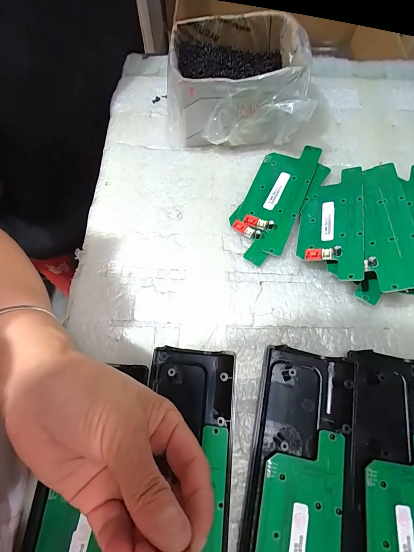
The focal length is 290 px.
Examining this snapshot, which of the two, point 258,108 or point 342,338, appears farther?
point 258,108

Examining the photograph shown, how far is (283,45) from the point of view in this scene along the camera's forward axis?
30.6 cm

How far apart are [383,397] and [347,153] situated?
255 mm

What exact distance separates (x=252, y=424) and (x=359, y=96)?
0.386m

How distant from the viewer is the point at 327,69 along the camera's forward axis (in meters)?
0.389

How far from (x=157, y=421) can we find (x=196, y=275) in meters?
0.137

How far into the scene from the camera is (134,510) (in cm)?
12.7

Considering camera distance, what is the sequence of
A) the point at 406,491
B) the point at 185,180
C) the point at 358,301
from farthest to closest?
the point at 185,180 → the point at 358,301 → the point at 406,491

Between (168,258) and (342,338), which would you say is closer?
(342,338)

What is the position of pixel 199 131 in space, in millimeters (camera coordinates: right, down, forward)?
(-8, -155, 314)

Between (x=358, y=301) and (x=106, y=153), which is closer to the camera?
(x=358, y=301)

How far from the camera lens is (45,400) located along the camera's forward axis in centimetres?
15.2

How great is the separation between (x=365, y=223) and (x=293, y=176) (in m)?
0.091

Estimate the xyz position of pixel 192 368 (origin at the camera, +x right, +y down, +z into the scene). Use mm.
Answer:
(-12, 77, 243)

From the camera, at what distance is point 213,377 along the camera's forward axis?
237 mm

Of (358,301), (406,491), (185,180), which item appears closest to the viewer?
(406,491)

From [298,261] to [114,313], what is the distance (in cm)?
17.8

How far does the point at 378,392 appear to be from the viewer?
233 millimetres

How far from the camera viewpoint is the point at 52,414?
148 millimetres

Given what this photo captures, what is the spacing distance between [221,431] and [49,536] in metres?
0.132

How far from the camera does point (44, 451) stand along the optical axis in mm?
153

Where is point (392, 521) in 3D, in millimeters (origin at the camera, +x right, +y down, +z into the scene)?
(127, 167, 199)

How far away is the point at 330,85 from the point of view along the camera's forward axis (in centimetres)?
36.6
